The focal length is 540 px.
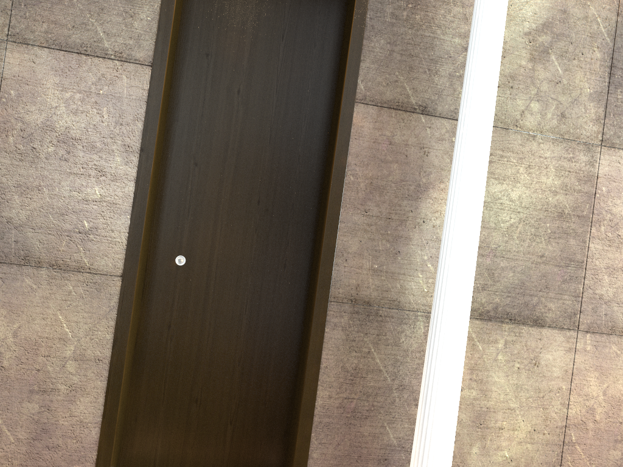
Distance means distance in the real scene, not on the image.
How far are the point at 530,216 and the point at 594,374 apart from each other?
3.05 ft

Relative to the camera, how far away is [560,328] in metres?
2.88

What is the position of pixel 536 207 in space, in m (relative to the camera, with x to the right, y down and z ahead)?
(1.19, -0.14, 2.85)

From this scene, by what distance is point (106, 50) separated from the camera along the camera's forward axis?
2517 millimetres

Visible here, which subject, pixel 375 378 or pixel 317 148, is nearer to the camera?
pixel 375 378

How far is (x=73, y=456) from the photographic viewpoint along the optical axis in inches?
98.7

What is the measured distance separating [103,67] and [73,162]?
0.46 m

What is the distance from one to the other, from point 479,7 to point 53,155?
6.87 ft

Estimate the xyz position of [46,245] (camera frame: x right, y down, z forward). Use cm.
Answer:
(-122, 5, 248)

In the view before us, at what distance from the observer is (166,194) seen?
110 inches

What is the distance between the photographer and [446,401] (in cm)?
245

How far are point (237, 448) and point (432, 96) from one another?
6.89 feet

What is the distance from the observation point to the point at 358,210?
2.70m

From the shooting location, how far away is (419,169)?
2.75 metres

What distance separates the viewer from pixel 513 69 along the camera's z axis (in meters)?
2.83

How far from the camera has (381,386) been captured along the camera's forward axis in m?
2.73

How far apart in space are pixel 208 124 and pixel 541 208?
1812 mm

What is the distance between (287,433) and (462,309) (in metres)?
1.18

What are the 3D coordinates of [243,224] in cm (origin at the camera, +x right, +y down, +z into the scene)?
(-36, -5, 285)
